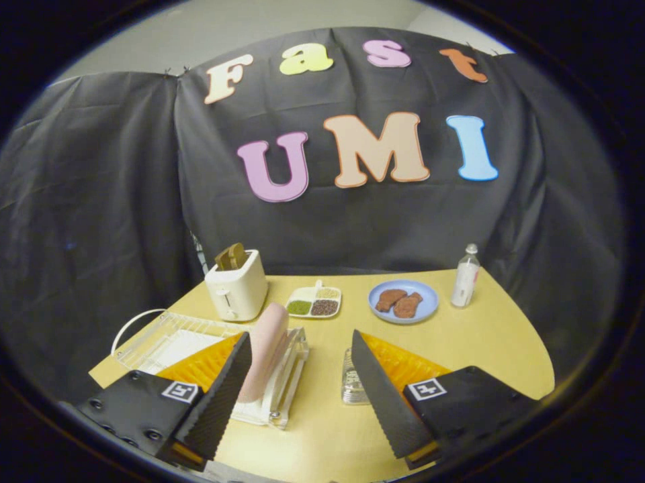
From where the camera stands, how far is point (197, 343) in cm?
42.8

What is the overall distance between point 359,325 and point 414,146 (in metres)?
0.717

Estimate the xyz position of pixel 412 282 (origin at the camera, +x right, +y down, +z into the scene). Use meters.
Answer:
(0.285, 0.143, 0.639)

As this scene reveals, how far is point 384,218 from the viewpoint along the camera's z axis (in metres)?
0.816

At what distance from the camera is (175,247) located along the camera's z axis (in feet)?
2.871

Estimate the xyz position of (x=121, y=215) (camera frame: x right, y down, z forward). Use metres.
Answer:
(-0.794, -0.133, 0.593)

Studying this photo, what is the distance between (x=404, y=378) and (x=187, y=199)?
43.79 inches

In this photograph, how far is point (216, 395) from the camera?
62mm

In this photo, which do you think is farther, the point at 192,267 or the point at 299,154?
the point at 192,267

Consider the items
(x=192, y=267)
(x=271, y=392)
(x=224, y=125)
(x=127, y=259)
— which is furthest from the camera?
(x=192, y=267)

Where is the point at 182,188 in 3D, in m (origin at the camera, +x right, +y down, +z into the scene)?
(-0.666, -0.305, 0.876)

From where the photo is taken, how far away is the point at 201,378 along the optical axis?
71 mm

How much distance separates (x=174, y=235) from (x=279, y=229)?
51.4 cm

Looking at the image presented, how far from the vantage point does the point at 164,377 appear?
2.45 inches

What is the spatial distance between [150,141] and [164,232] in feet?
1.681

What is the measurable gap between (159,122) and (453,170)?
1.299m

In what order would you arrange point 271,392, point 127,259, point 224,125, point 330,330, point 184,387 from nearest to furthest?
1. point 184,387
2. point 271,392
3. point 330,330
4. point 127,259
5. point 224,125

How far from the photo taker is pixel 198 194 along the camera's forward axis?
2.918ft

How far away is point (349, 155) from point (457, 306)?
683 mm

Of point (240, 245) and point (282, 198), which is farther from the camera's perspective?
point (282, 198)

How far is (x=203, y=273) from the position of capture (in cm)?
101.8

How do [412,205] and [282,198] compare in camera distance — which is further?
[282,198]

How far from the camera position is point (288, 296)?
69.5 centimetres
